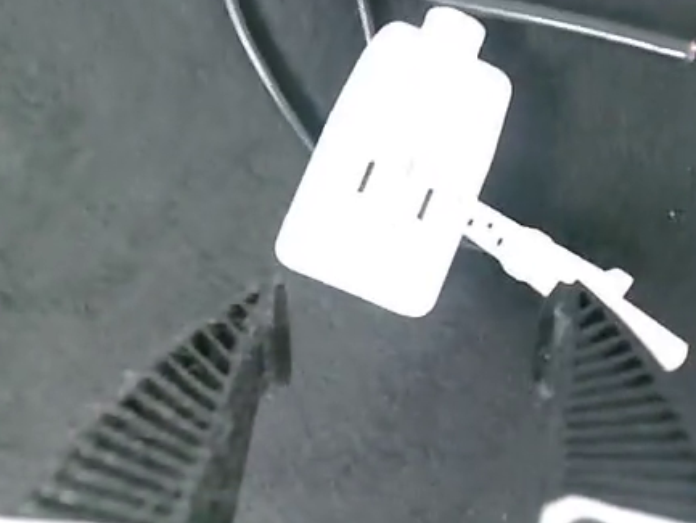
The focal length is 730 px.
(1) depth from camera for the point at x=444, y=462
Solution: 0.169 m
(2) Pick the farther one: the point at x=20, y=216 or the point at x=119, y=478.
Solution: The point at x=20, y=216
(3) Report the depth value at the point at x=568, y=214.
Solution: 0.157 m
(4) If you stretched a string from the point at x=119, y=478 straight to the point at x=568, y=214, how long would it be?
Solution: 0.109 m
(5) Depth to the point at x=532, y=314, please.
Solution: 0.162 m
